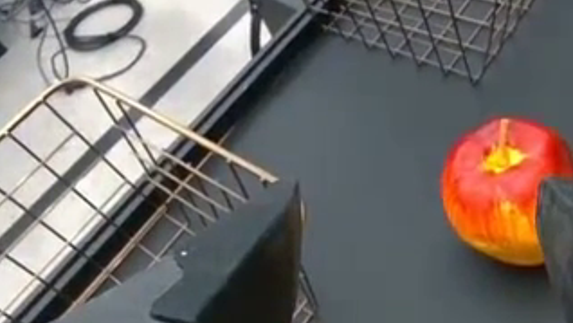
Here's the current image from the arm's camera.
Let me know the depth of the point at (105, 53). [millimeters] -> 2173
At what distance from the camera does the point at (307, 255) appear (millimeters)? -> 404
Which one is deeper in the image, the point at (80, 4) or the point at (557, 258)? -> point at (80, 4)
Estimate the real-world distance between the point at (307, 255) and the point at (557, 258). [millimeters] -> 314
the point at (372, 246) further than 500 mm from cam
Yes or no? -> no
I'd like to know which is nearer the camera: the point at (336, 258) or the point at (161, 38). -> point at (336, 258)
